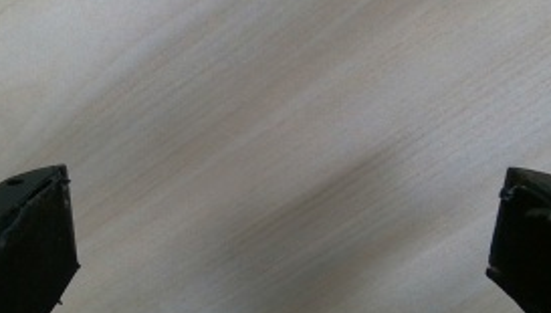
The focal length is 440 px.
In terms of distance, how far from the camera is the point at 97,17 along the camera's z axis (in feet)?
0.446

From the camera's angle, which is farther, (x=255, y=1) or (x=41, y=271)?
(x=255, y=1)

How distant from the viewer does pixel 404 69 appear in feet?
0.450

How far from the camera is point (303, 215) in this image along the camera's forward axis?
13.8cm

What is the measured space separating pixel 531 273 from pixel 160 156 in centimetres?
10.2

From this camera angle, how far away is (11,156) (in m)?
0.138

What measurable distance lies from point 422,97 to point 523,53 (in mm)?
32

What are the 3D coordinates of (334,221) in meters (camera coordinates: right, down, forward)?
(0.018, 0.020, 0.139)

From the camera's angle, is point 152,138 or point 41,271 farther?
point 152,138

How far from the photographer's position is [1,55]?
136 mm

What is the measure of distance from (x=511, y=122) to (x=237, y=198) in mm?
87

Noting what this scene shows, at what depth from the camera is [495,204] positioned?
13.9cm

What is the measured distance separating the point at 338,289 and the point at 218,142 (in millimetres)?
60

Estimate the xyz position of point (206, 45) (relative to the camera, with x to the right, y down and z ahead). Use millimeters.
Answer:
(-22, -35, 136)

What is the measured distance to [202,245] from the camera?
0.139m

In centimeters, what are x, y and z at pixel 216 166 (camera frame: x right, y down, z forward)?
(-1.9, 0.3, 13.8)

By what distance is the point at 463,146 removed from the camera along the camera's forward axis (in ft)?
0.452

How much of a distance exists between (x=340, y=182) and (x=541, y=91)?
6.6 cm

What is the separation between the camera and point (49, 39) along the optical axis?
5.37 inches

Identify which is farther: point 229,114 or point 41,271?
point 229,114
